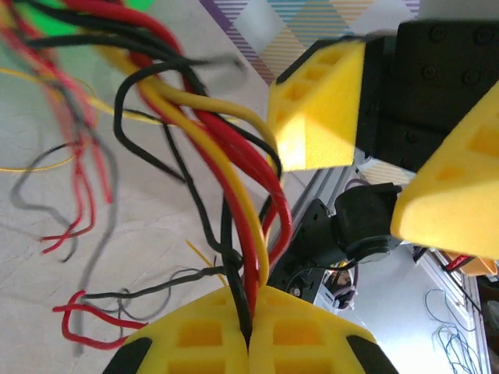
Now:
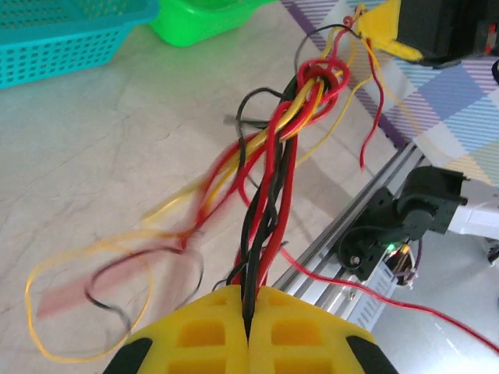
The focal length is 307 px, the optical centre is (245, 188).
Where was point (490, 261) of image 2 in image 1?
[414, 260]
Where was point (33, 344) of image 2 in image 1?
out of view
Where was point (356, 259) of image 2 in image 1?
[296, 290]
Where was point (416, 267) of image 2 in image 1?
[355, 284]
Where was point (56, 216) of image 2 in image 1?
out of view
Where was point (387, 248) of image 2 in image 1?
[326, 269]
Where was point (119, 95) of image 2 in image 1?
out of view
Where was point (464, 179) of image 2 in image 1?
[397, 191]
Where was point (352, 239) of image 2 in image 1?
[290, 266]
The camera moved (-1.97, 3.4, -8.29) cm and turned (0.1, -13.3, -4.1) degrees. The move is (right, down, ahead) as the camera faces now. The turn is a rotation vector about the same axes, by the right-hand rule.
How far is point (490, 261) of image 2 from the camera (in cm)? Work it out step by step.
In image 1: (414, 260)
Lens distortion: small
Without the rotation = (414, 260) rotated by (-0.1, 13.3, 4.1) degrees = (516, 290)
Shift in y = 290 - 261 = 29 px
Pixels from centre = 290 - 188 = 102 px
Depth = (focal length * move down - pixels from centre * move ahead) / shift = (307 * 3.4 - 102 * (-8.29)) / 29 = (1043.8 - (-845.58)) / 29 = 1889.38 / 29 = 65.2 cm
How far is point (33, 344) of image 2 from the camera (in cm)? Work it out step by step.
In image 1: out of view, so can't triangulate
Depth ~ 25.4 cm
